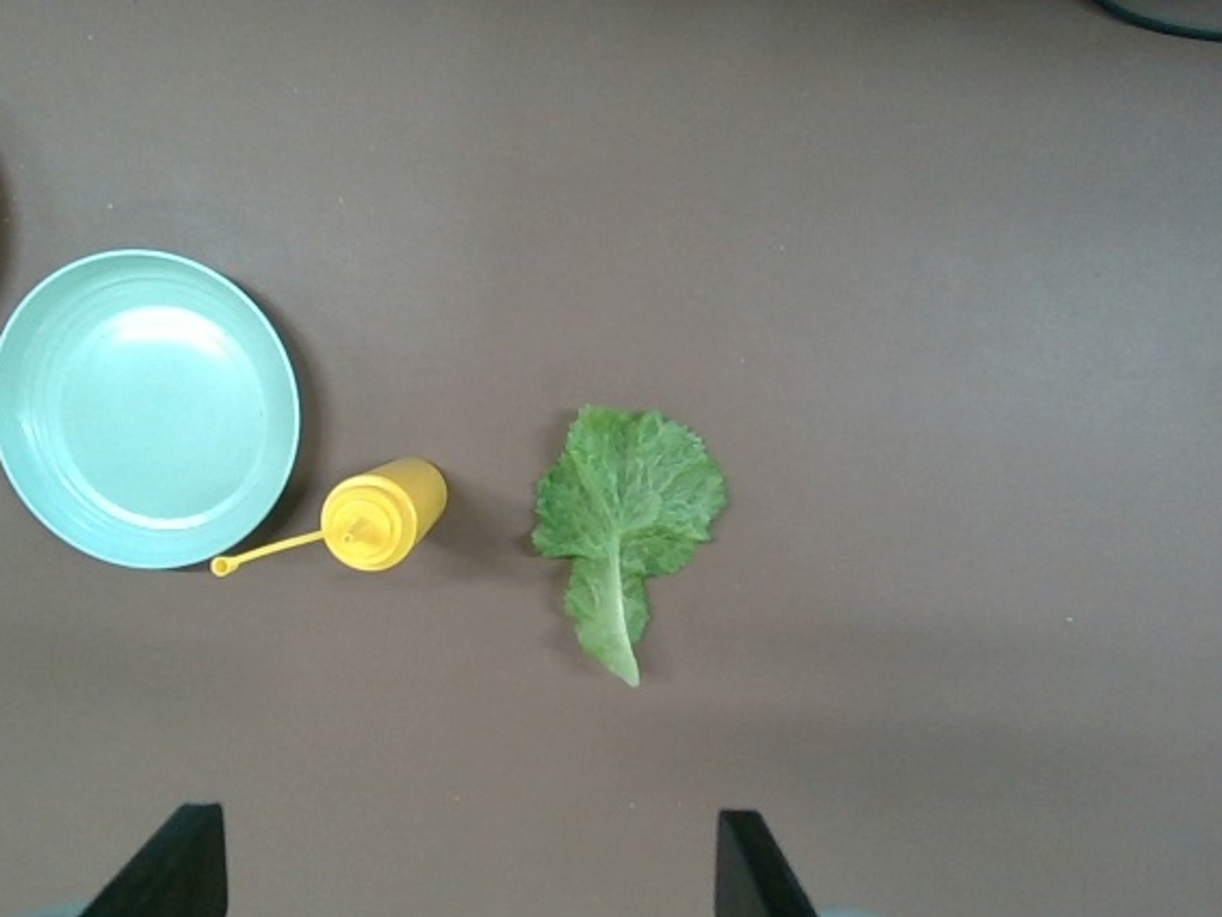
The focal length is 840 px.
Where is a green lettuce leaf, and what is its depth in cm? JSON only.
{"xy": [631, 497], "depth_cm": 52.6}
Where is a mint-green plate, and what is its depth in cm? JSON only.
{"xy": [146, 417], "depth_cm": 54.3}
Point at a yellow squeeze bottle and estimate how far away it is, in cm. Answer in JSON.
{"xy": [382, 510], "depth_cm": 39.8}
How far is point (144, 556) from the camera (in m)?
0.541
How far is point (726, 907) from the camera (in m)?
0.141
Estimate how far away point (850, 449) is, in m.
0.535
